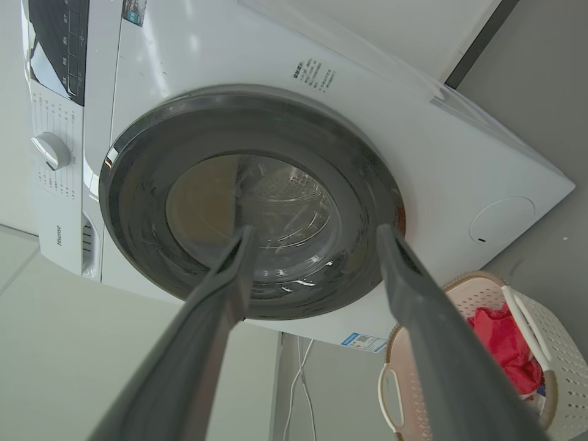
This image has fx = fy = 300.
At what distance from the camera does the point at (465, 91) appear in inches? Tell me briefly. I'd say 33.9 inches.
What's the range from the camera to the point at (390, 183) in inches? Tell me briefly. 16.2 inches.
I'd like the distance from the camera to the point at (23, 286). In inches, please. Tell me briefly. The depth is 42.8 inches.
